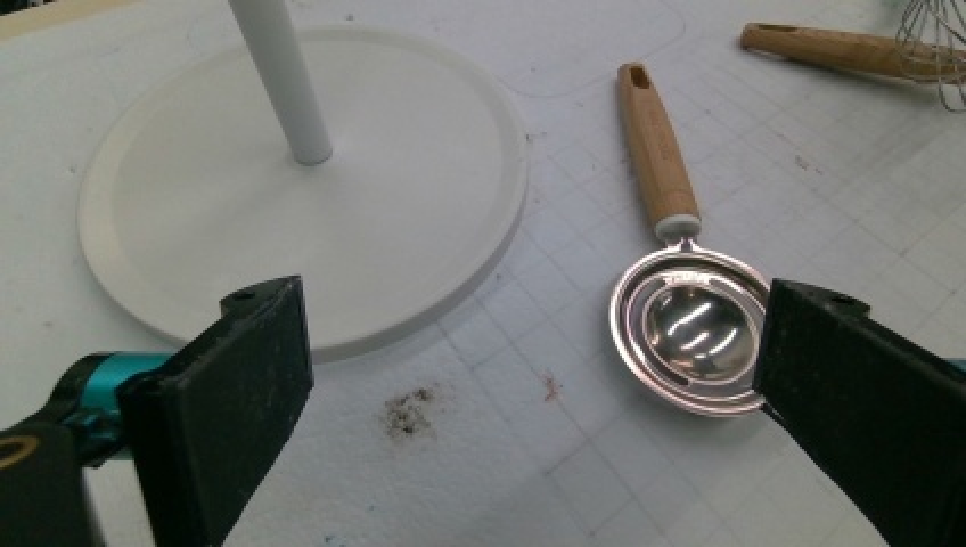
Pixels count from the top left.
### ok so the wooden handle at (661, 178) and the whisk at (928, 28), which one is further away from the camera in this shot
the whisk

